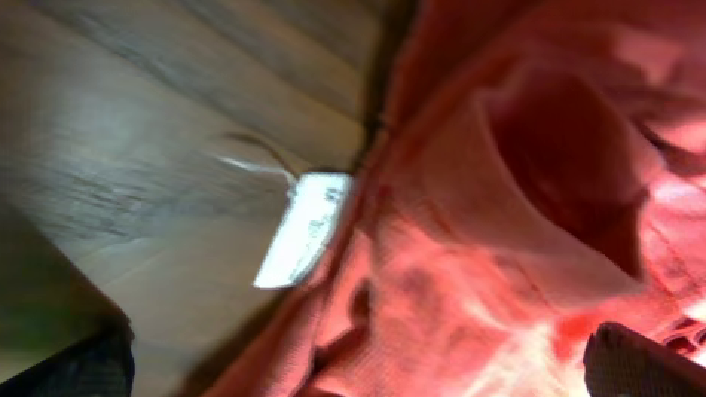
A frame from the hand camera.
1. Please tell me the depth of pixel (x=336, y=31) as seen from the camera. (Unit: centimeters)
7.2 centimeters.
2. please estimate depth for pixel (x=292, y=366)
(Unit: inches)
4.1 inches.
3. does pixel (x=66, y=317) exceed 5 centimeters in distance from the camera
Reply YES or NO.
YES.
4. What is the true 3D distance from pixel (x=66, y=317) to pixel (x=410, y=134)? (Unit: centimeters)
7.1 centimeters.
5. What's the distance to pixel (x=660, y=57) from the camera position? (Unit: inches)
2.6 inches.
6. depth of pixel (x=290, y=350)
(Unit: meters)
0.104 meters.
